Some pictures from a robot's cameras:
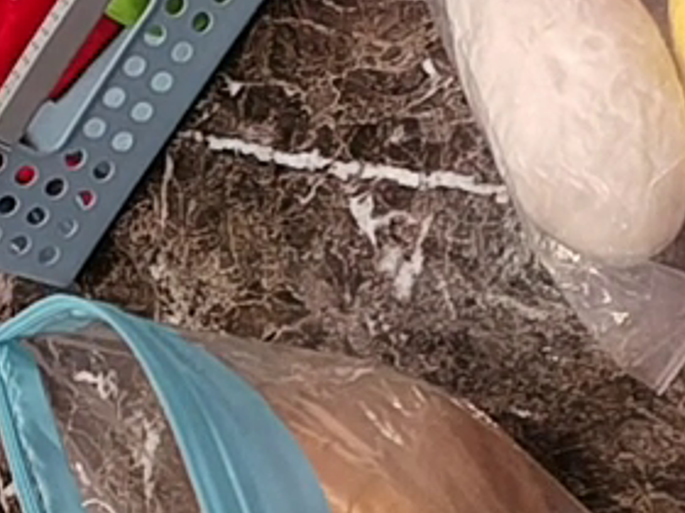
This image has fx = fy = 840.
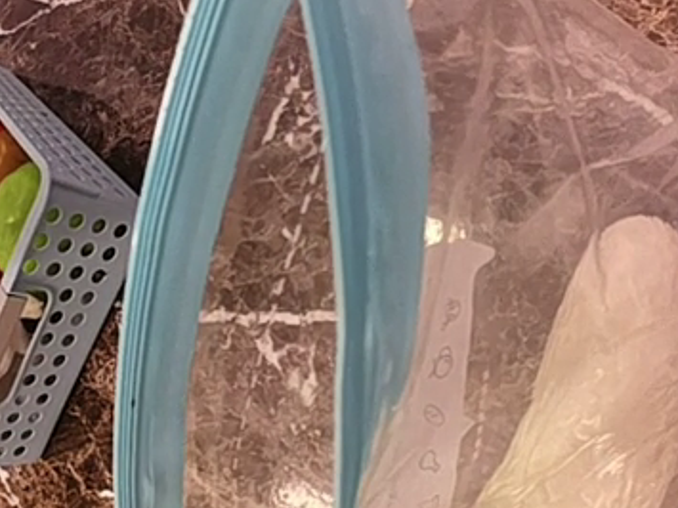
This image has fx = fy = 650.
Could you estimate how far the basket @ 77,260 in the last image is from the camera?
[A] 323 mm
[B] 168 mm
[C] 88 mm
[A] 323 mm
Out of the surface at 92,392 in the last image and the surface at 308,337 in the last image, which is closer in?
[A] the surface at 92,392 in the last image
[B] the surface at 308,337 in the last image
[B] the surface at 308,337 in the last image
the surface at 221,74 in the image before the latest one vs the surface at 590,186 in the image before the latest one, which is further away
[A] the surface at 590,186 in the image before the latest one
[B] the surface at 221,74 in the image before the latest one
[B] the surface at 221,74 in the image before the latest one
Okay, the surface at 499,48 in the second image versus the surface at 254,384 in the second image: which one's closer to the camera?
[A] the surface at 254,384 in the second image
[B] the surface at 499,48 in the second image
[B] the surface at 499,48 in the second image
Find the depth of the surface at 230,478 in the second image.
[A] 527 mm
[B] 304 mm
[B] 304 mm
